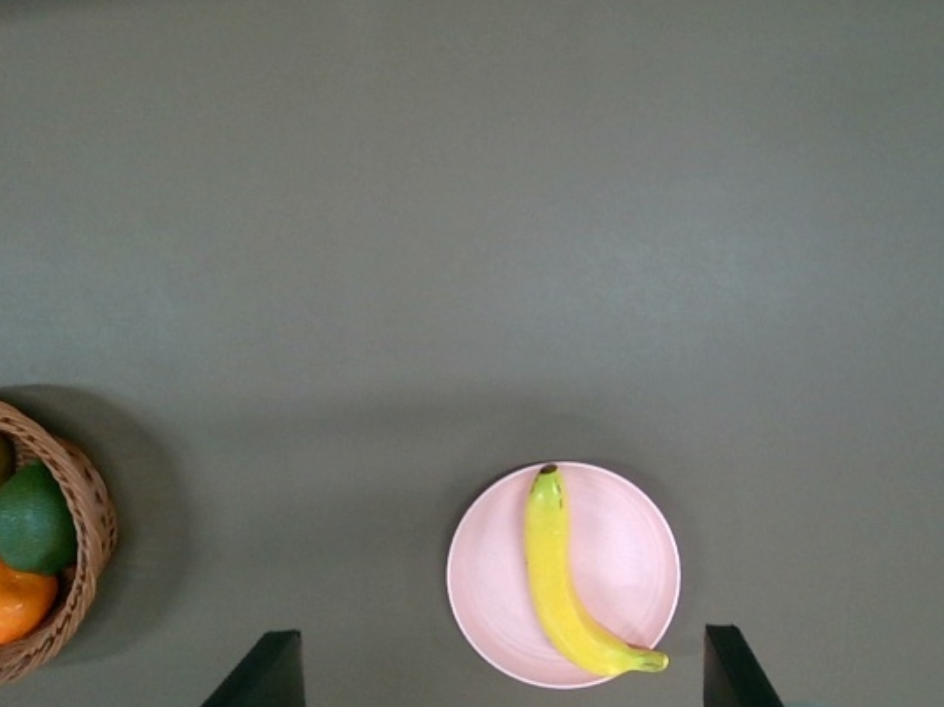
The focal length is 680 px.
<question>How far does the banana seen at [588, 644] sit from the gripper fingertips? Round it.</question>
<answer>around 43 centimetres</answer>
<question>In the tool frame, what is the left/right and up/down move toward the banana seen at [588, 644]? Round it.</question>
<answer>5 centimetres right and 20 centimetres down</answer>
